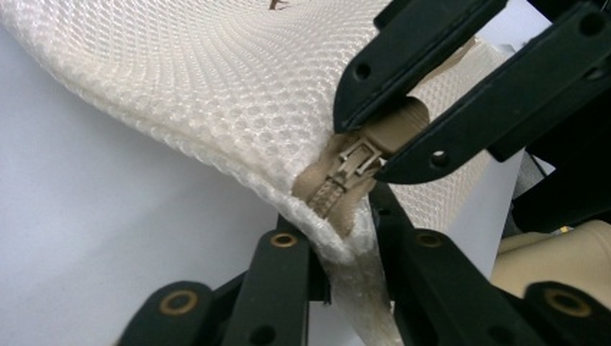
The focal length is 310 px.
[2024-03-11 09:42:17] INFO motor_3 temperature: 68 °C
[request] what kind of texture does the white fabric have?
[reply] a mesh with small holes
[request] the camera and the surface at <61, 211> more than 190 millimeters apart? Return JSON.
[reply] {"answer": false}
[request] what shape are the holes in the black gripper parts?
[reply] round
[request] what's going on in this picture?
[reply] black gripper fingers are holding a tan zipper pull on a piece of white mesh fabric, while another black gripper is at the fabric's edge below.
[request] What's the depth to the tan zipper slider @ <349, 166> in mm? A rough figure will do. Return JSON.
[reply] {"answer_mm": 64}
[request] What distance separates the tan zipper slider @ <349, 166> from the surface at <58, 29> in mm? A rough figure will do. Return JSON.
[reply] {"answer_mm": 101}
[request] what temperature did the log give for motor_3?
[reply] the log gave 68 °C for motor_3.
